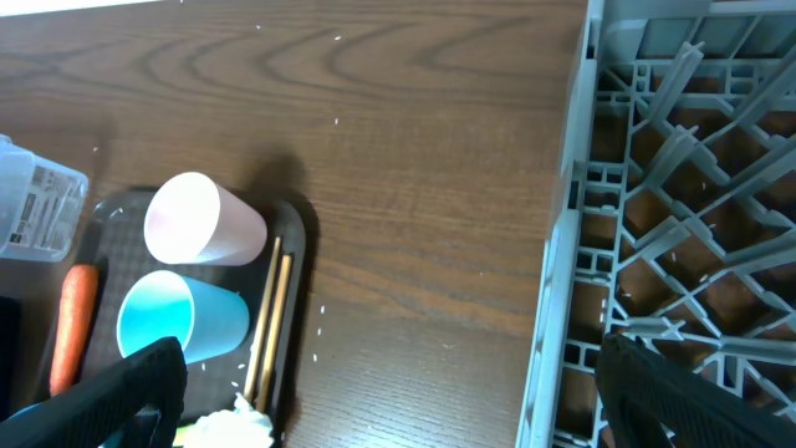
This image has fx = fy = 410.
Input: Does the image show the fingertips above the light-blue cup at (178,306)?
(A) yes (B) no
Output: B
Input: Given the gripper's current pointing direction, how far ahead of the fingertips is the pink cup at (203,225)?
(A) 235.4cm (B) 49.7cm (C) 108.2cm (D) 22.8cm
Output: D
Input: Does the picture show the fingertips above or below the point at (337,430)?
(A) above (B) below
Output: A
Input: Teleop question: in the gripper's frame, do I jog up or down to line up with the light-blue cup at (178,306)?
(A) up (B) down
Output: B
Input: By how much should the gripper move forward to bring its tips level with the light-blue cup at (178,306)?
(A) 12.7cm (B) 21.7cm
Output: B
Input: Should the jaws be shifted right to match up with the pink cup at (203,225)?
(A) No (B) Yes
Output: A
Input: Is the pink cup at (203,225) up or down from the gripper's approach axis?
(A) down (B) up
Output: A
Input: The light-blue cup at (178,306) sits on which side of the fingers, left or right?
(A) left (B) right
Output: A
